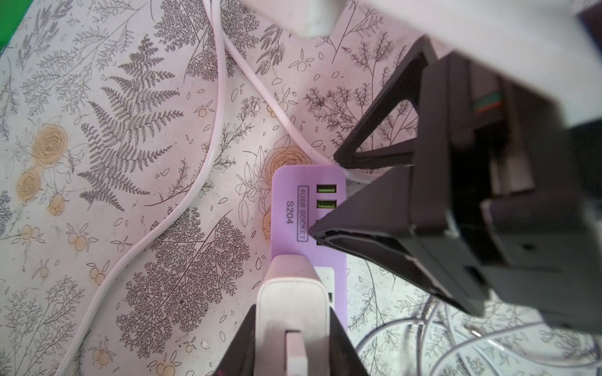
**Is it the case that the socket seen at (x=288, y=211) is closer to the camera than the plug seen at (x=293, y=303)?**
No.

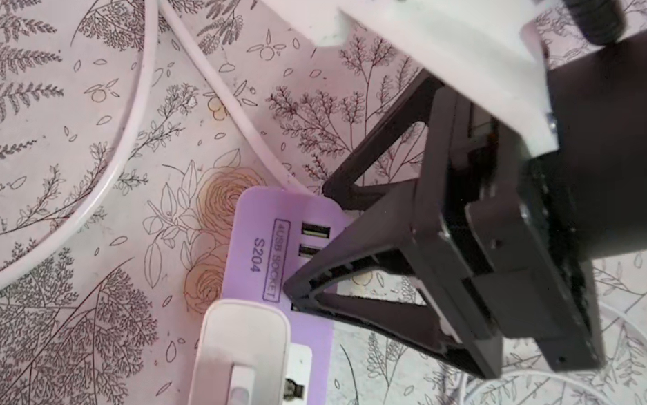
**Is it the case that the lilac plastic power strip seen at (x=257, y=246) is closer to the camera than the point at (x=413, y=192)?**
No.

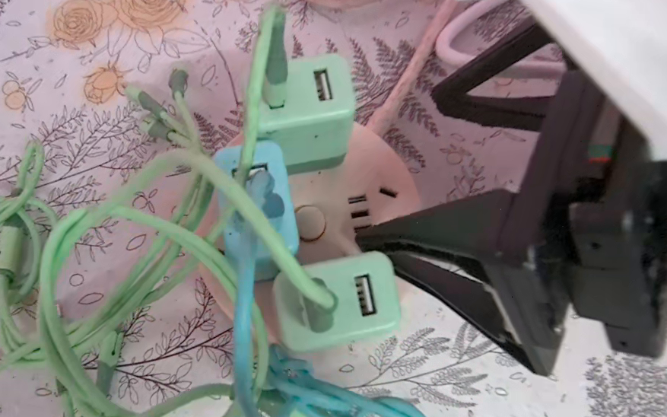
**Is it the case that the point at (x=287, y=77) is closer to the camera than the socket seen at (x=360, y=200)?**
Yes.

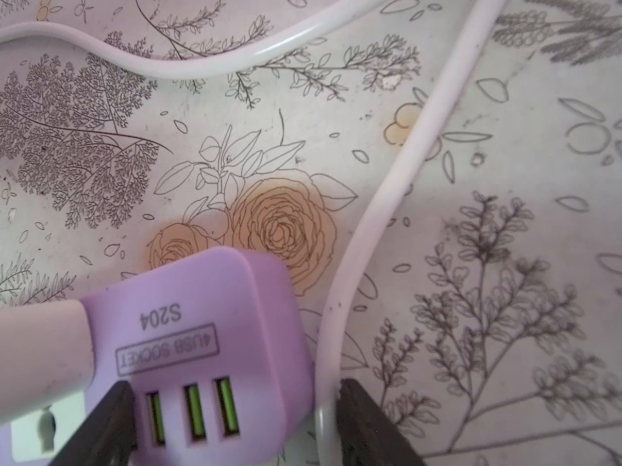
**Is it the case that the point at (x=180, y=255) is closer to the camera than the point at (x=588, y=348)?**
No.

